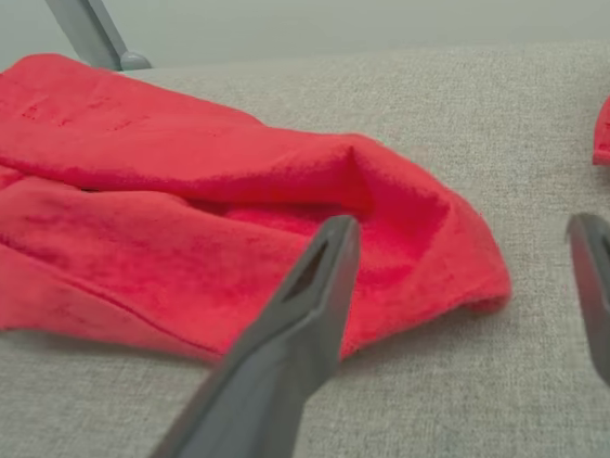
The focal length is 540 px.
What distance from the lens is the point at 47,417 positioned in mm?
184

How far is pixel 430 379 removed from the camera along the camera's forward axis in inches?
6.03

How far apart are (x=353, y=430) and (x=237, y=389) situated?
0.278ft

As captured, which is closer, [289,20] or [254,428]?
[254,428]

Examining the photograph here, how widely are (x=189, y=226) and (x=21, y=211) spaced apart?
6.4 centimetres

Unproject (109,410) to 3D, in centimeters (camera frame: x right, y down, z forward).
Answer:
(-5.5, 5.3, 17.9)

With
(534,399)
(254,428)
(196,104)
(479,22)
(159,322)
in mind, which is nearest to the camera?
(254,428)

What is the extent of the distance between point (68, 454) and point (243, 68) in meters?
0.245

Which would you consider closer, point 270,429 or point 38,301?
point 270,429

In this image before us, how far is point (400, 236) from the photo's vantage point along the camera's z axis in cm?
17.0

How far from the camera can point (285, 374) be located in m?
0.080

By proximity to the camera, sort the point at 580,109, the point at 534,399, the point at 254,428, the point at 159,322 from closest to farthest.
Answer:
the point at 254,428, the point at 534,399, the point at 159,322, the point at 580,109

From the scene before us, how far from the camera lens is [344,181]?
0.179 meters

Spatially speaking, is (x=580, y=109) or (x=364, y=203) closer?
(x=364, y=203)

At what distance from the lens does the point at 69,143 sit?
9.22 inches

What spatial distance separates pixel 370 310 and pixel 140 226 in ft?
0.267

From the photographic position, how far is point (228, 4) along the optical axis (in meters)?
0.671

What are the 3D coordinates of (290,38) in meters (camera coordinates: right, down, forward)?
(-0.018, -0.235, 0.677)

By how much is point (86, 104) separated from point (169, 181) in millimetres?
96

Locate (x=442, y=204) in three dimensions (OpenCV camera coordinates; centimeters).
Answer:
(3.9, -0.6, 15.1)

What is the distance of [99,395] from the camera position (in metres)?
0.183

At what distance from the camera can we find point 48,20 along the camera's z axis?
2.467ft

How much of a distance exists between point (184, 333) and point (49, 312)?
0.041 metres
